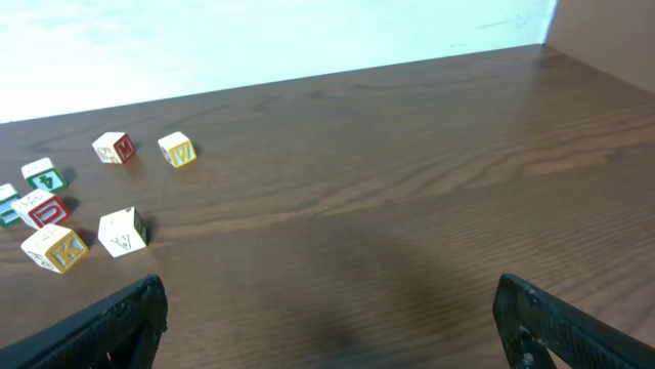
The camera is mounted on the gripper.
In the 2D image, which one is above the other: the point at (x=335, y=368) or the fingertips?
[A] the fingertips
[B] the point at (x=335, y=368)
A
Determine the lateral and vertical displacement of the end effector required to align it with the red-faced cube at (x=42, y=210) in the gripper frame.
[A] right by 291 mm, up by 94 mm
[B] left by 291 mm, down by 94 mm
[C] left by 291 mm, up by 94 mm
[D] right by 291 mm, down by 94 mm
B
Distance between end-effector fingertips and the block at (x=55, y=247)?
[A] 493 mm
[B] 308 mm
B
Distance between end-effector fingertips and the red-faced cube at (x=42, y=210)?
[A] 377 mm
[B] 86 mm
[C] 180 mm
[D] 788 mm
A
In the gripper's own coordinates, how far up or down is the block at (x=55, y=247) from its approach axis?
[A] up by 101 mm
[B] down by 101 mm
B
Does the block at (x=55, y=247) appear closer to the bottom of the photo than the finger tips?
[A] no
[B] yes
A
